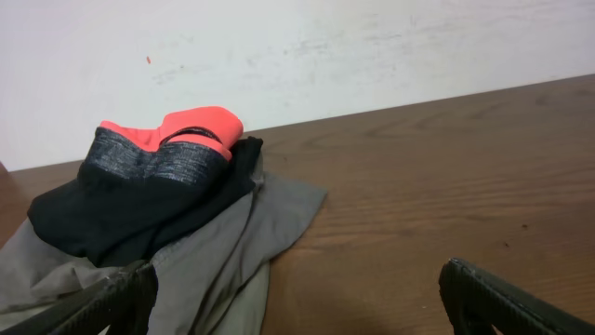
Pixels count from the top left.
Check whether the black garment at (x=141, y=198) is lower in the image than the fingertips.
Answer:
No.
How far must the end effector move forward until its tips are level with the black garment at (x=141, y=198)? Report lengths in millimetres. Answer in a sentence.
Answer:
Depth-wise, along the approach, the black garment at (x=141, y=198) lies in front of the fingers by 124 mm.
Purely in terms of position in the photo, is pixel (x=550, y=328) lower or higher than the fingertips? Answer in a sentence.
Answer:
Pixel (x=550, y=328) is lower in the photo.
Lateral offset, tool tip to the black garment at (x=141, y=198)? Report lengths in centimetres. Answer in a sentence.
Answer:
The lateral move that lines the hand up with the black garment at (x=141, y=198) is 12.0 cm left.
